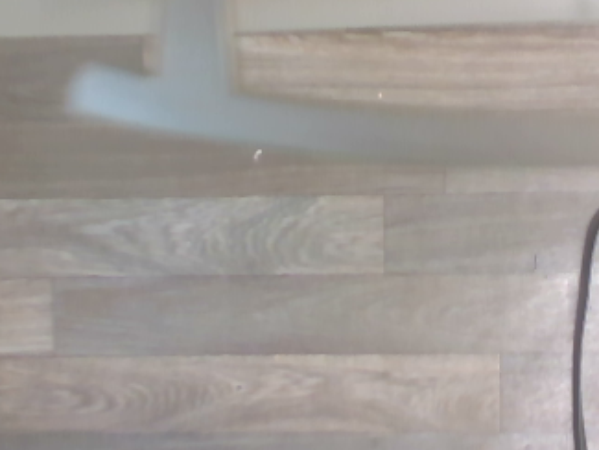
The camera sees pixel (37, 59) at a depth of 91.5 cm.
The camera sees pixel (411, 364) at a depth of 91.2 cm.
From the floor seen at (166, 414) to pixel (293, 179) it is 22.1 cm.
The segment joining pixel (37, 59) and pixel (282, 58) has a length of 20.0 cm.
Seen from the camera, the floor seen at (166, 414) lies at a depth of 92.2 cm.
The distance from the camera to pixel (115, 163) comes out to 91.6 cm.
Measured from the camera, pixel (282, 58) is 90.8 cm away.
